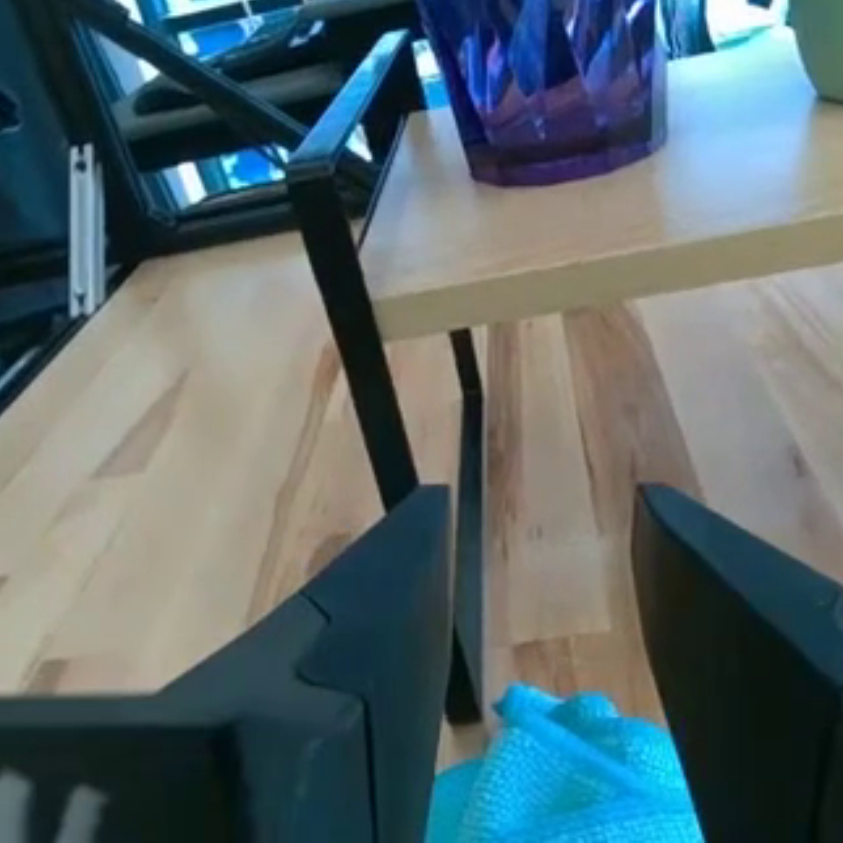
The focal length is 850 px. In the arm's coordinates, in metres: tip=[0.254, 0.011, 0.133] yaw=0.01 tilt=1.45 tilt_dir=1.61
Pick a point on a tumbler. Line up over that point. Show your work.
Tumbler: at (530, 32)
Spot straight below the gripper: below the image
Error right in the image ≈ 0.013 m
Error up in the image ≈ 0.152 m
Image right, in the arm's axes = (cos(yaw), sin(yaw)) = (cos(0.01), sin(0.01)) = (1.000, 0.010)
Image up, in the arm's axes = (-sin(yaw), cos(yaw)) = (-0.010, 1.000)
Move = error right × image right + error up × image up = 0.013 × (1.000, 0.010) + 0.152 × (-0.010, 1.000) = (0.011, 0.152) m
Target = tip + move = (0.254, 0.011) + (0.011, 0.152) = (0.265, 0.163) m
Distance to move = √(0.011² + 0.152²) = 0.152 m
Lined up before moving (within 0.02 m)? 0.152 ≥ 0.02, so no
